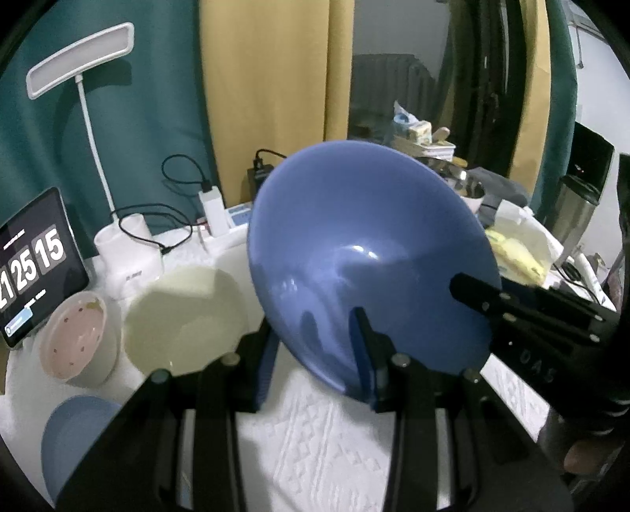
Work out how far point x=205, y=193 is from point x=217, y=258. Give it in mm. 92
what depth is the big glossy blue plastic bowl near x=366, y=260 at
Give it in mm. 191
